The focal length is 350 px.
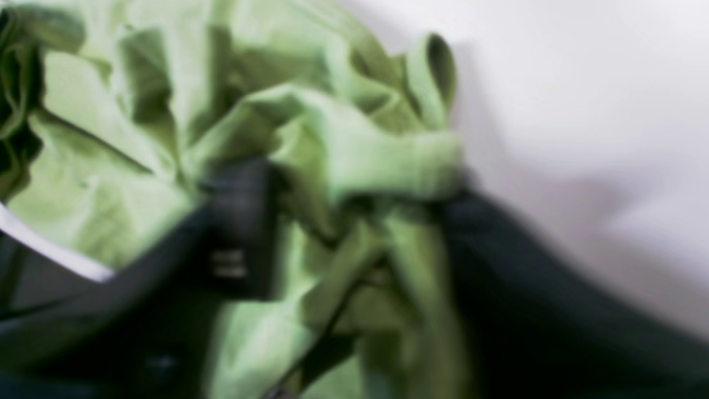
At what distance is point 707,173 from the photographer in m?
0.091

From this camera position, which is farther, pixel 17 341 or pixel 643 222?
pixel 643 222

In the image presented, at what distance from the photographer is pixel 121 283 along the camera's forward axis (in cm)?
6.3

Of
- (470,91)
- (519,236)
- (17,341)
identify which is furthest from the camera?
(470,91)

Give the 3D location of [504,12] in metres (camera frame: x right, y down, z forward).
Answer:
(0.045, -0.056, 0.105)

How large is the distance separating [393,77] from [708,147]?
85mm

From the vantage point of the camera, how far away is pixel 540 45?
10.2 centimetres

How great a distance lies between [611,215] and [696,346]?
60mm

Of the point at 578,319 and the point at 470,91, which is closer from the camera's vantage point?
the point at 578,319

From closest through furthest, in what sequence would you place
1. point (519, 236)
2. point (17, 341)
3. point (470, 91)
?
point (17, 341) < point (519, 236) < point (470, 91)

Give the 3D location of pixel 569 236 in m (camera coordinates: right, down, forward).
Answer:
(0.065, 0.011, 0.105)

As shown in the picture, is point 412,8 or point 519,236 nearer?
point 519,236

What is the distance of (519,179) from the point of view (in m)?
0.108

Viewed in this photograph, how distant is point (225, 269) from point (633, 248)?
113mm

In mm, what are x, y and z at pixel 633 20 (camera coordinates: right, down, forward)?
(75, -48, 93)

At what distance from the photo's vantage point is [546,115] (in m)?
0.103

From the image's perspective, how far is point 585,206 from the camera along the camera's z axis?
102mm

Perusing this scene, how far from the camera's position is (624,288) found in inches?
3.96

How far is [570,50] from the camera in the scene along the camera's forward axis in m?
0.099

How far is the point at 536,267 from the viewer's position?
6.5 cm

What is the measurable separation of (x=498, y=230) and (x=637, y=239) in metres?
0.055

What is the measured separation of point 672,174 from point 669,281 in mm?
30
